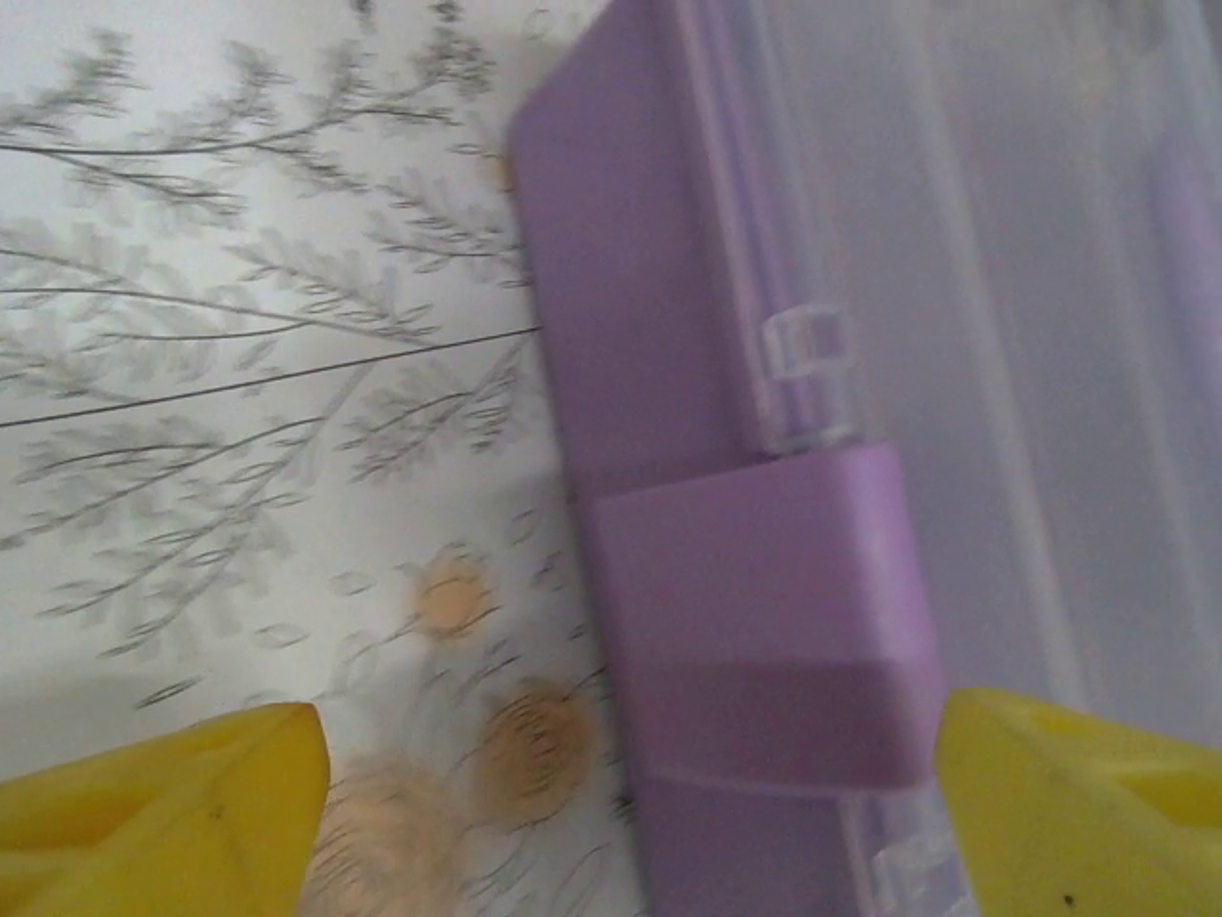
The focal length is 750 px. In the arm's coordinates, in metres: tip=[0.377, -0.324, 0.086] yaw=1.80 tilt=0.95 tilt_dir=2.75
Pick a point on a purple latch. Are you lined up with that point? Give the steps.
Purple latch: pixel (755, 612)
Going straight down, the gripper lands at: (415, 711)
Gap right in the picture ≈ 0.024 m
Gap up in the picture ≈ 0.016 m
Picture right, in the arm's axes = (cos(yaw), sin(yaw)) = (cos(1.80), sin(1.80)) = (-0.227, 0.974)
Picture up, in the arm's axes = (-sin(yaw), cos(yaw)) = (-0.974, -0.227)
Move = gap right × picture right + gap up × picture up = 0.024 × (-0.227, 0.974) + 0.016 × (-0.974, -0.227) = (-0.021, 0.020) m
Goal = tip + move = (0.377, -0.324) + (-0.021, 0.020) = (0.356, -0.304) m
Length of the move = √((-0.021)² + 0.020²) = 0.029 m
Lined up (within 0.02 m)? 0.029 ≥ 0.02, so no
